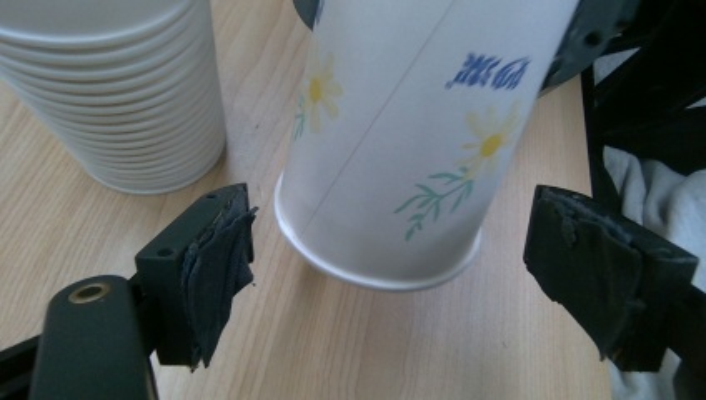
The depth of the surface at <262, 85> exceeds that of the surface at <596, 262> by 14.6 centimeters.
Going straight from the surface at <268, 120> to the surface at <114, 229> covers 9.6 centimeters.
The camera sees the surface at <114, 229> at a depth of 16.7 centimeters.
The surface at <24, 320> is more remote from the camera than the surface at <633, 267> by 8.1 centimeters.
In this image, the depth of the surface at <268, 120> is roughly 20.9 centimeters.
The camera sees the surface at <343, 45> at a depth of 7.6 centimeters.
